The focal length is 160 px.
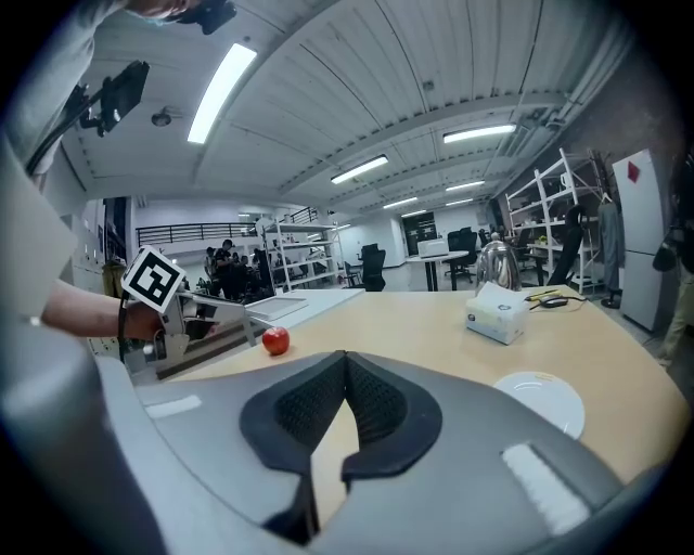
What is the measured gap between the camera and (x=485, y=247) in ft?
1.44

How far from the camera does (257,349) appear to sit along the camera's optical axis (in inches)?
18.45

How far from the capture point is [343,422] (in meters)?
0.20

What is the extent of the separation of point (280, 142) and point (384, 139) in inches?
61.67

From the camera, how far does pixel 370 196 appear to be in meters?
4.80

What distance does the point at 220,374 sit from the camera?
0.34 m

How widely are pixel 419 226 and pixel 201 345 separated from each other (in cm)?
603.7

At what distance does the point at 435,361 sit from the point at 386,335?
0.17m

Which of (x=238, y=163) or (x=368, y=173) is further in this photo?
(x=368, y=173)

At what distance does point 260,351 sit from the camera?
45.5 cm

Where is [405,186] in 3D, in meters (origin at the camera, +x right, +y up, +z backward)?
(1.737, 2.561, -4.508)

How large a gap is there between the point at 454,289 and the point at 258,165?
3.90m

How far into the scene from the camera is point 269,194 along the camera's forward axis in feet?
10.90

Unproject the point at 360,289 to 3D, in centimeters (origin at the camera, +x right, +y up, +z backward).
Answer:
(8.1, -11.7, -102.4)

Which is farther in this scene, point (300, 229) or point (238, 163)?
point (300, 229)

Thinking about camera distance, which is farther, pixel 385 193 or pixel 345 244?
pixel 345 244

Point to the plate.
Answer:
[538, 399]

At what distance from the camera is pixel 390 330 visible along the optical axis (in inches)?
18.65

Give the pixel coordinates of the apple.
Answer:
[275, 341]
